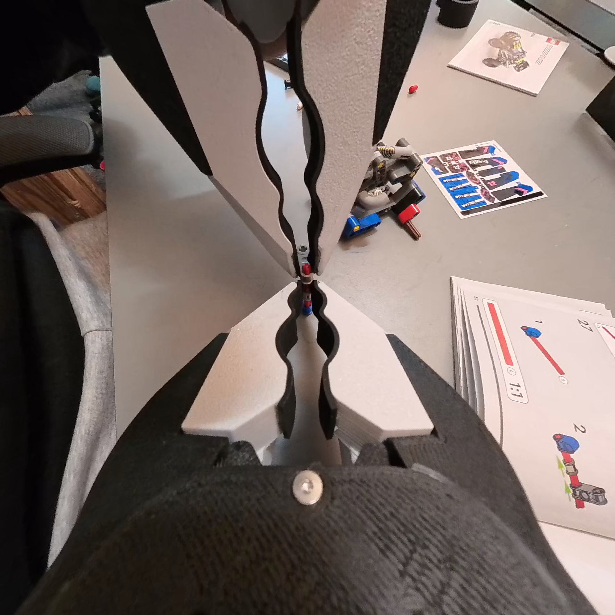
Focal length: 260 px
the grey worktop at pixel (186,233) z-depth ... 20 cm.
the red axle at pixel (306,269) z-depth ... 14 cm.
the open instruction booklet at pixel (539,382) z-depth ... 14 cm.
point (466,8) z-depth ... 33 cm.
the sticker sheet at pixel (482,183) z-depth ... 23 cm.
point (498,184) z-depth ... 23 cm.
